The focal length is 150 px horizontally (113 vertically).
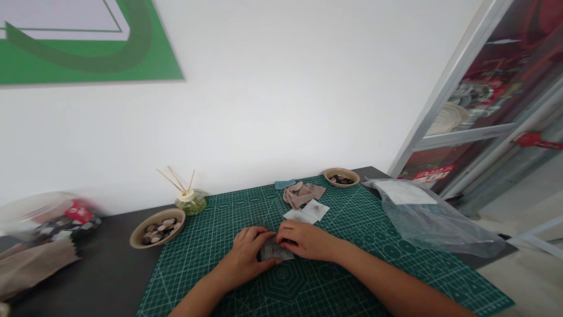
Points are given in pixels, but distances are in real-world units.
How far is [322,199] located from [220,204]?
0.32 m

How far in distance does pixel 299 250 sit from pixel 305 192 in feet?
0.66

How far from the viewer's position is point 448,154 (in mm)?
1135

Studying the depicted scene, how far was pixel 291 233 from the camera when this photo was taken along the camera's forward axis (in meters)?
0.31

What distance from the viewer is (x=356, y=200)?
0.47m

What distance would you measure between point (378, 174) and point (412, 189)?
13.1 centimetres

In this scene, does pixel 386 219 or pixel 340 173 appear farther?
pixel 340 173

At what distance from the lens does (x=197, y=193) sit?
1.475ft

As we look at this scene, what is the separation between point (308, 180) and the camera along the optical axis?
0.56m

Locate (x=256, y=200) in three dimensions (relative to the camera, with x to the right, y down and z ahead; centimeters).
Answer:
(-7.9, 17.6, 48.0)

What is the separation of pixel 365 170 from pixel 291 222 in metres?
0.43

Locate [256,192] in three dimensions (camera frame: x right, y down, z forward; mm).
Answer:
(-87, 153, 512)

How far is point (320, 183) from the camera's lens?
0.54 metres

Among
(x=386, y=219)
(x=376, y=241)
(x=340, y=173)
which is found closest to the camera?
(x=376, y=241)

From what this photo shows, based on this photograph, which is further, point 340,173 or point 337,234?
point 340,173

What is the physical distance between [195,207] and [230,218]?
10.8cm

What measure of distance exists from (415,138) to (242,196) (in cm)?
70.6

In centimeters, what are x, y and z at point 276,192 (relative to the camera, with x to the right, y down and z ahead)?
(-1.9, 15.0, 51.2)

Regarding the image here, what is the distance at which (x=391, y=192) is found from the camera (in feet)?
1.45

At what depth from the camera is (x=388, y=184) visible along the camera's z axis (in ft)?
1.59

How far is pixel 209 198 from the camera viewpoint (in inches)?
19.51

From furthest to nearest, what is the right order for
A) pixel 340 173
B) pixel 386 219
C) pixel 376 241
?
pixel 340 173
pixel 386 219
pixel 376 241
